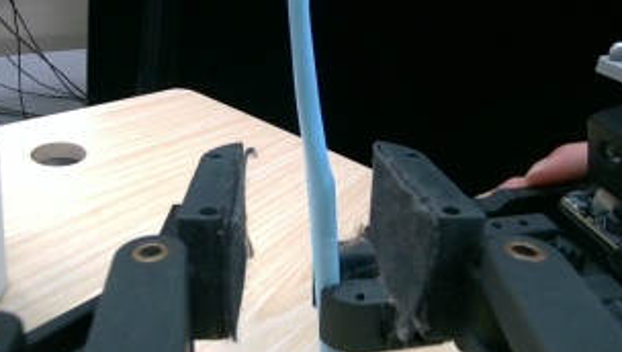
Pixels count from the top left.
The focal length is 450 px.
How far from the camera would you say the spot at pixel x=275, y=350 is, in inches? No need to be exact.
Approximately 11 inches.
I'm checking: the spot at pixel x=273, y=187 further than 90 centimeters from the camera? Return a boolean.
false
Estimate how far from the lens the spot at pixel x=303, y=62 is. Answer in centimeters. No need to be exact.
11 centimeters from the camera.
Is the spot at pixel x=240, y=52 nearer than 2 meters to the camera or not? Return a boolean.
true
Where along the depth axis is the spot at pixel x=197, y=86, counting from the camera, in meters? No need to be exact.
Estimated at 1.41 meters.
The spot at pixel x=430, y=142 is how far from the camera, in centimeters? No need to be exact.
109 centimeters, roughly.
